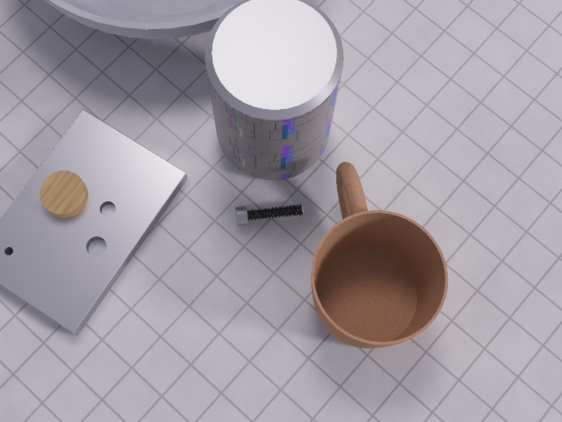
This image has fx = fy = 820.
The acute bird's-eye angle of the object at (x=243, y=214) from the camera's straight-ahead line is 80°.
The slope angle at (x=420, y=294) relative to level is 82°.
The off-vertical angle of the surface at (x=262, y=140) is 0°.
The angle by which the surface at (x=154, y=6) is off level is 0°.
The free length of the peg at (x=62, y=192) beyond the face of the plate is 0.008 metres.
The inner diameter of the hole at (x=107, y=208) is 0.010 metres.
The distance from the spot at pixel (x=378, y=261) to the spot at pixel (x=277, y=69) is 0.147 metres.
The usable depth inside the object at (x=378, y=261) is 0.060 metres.
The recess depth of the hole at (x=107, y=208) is 0.006 metres.
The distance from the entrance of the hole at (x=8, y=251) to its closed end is 0.011 metres.
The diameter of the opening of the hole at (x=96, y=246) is 0.013 metres.
